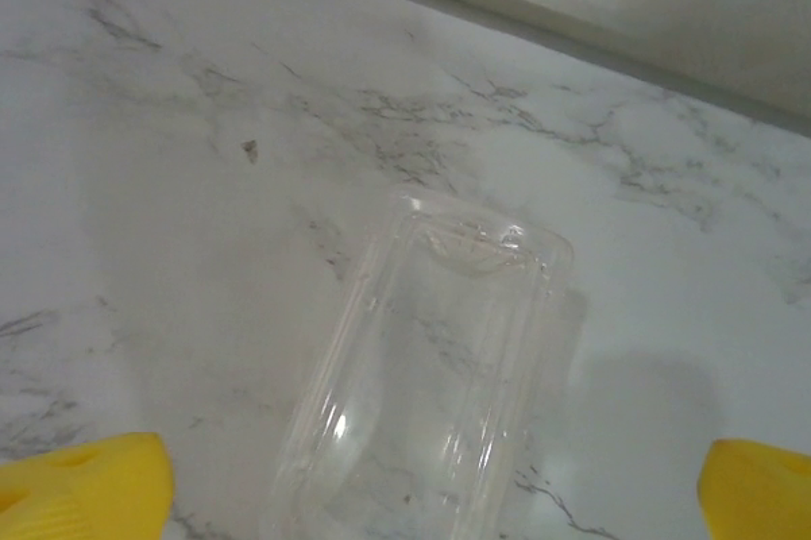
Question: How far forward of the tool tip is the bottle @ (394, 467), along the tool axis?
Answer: 6cm.

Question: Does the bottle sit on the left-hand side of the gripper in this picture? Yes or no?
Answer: Yes.

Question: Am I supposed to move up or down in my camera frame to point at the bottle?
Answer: Down.

